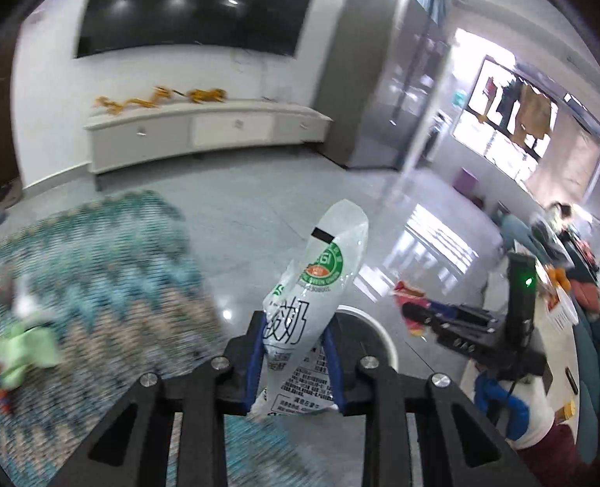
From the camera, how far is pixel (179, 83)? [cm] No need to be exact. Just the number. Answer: 116
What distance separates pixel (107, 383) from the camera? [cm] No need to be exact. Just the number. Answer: 14
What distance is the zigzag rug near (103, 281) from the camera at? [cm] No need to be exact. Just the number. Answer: 21
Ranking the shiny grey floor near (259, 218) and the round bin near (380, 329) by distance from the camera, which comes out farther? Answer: shiny grey floor
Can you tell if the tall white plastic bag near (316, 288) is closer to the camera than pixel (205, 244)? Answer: Yes.
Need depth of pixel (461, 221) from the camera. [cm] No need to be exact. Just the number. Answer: 208
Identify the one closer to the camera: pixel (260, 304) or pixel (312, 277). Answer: pixel (312, 277)
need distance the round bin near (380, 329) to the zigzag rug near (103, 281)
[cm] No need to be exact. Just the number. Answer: 56
